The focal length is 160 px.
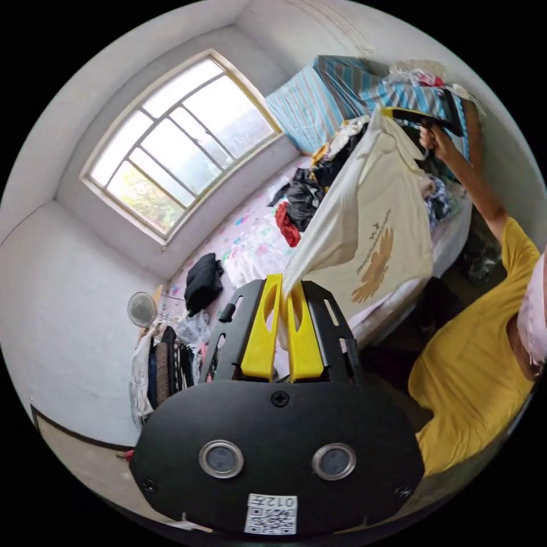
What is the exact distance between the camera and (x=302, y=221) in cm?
127.7
